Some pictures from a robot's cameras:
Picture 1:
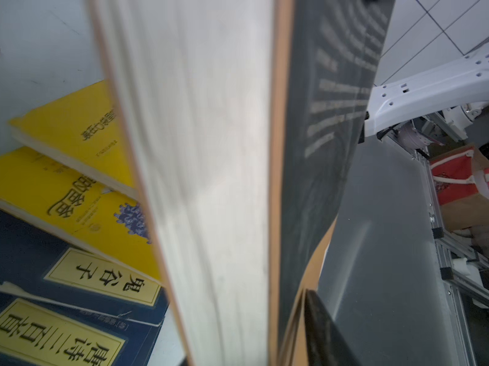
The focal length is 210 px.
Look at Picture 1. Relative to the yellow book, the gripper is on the right.
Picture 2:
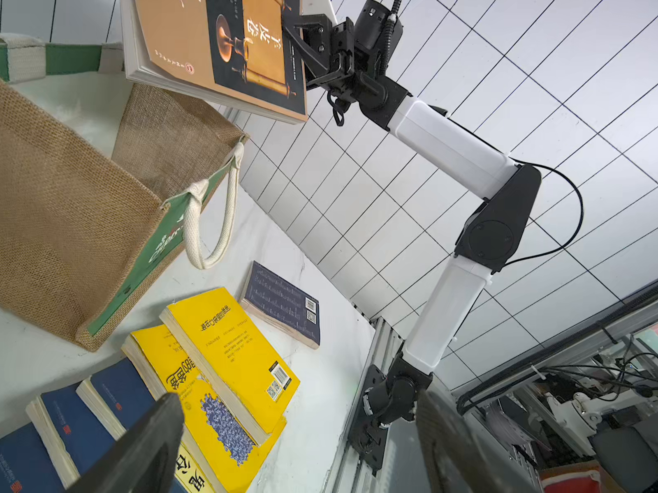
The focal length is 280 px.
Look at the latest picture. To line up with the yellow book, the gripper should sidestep left.
